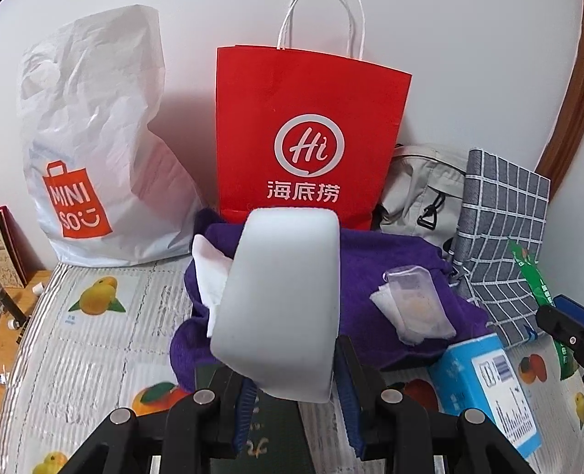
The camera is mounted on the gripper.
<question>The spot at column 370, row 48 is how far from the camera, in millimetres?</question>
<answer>approximately 345 mm</answer>
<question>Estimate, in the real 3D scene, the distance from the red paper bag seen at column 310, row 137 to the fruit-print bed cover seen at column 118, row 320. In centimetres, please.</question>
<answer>approximately 31.9 cm</answer>
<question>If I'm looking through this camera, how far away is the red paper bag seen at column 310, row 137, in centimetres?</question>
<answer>approximately 32.6 cm</answer>
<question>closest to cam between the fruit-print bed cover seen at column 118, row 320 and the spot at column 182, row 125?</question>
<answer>the fruit-print bed cover seen at column 118, row 320</answer>
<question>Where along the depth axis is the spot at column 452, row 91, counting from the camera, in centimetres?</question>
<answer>approximately 38.9 cm</answer>
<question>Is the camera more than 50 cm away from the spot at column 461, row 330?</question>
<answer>nope</answer>
